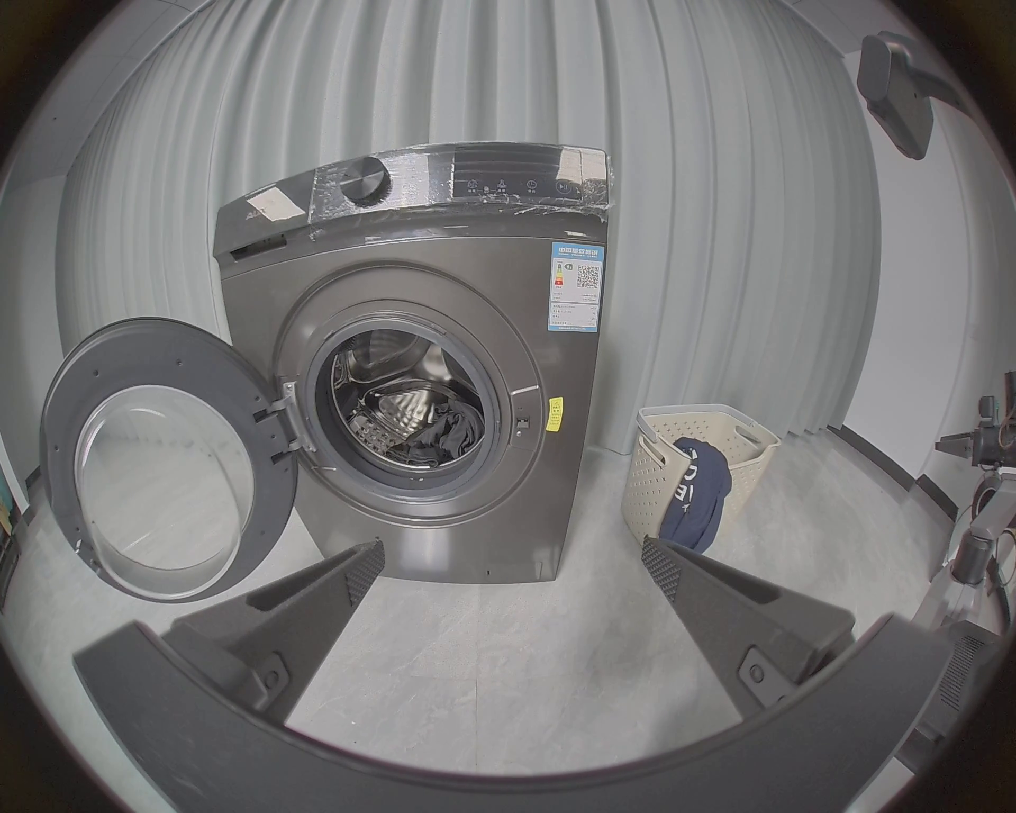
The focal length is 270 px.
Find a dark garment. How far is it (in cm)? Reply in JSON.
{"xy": [456, 427], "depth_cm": 61.2}
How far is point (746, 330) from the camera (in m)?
0.909
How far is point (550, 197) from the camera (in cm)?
26.4
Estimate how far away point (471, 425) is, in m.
0.614
